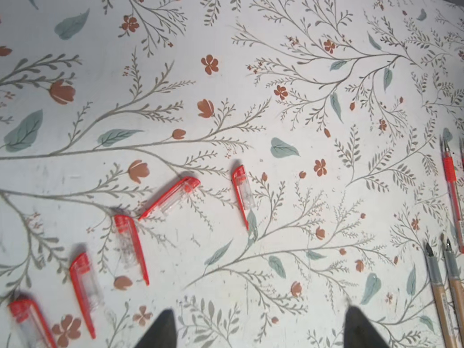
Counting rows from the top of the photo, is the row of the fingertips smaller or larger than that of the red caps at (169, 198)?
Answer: Larger
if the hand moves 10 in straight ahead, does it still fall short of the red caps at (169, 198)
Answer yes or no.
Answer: No
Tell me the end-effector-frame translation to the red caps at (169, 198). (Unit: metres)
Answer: left 0.068 / down 0.047 / forward 0.130
